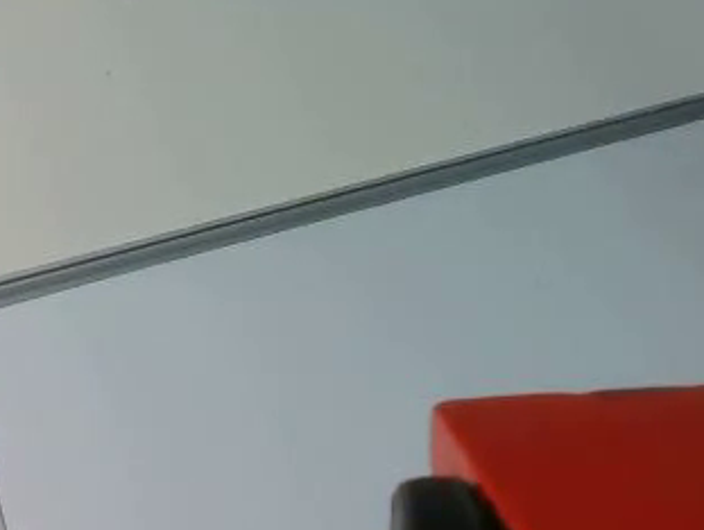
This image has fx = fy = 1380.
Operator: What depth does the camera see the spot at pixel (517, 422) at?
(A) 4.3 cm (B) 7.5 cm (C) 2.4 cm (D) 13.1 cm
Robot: D
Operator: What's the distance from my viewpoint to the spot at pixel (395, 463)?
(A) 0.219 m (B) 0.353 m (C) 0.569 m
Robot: C
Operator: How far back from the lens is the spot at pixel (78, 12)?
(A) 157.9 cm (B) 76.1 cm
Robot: B
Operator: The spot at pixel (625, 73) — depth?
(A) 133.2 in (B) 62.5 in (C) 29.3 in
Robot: C
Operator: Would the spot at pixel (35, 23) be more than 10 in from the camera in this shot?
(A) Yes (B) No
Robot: A
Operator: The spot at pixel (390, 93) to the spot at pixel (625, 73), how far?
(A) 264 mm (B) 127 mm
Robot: B
